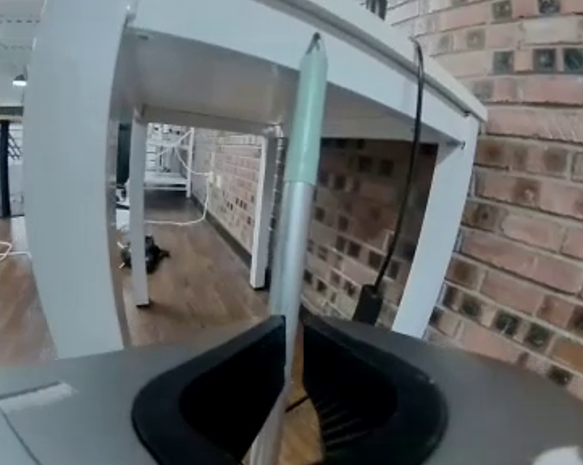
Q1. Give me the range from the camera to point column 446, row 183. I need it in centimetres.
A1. 37.0cm.

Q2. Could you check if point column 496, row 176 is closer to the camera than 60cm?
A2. Yes.

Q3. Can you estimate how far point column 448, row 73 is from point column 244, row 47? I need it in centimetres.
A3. 27.7cm.

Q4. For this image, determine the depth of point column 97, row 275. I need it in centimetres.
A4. 13.2cm.

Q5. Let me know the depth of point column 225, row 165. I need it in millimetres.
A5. 1620mm.

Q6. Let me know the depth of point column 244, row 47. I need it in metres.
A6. 0.131m.

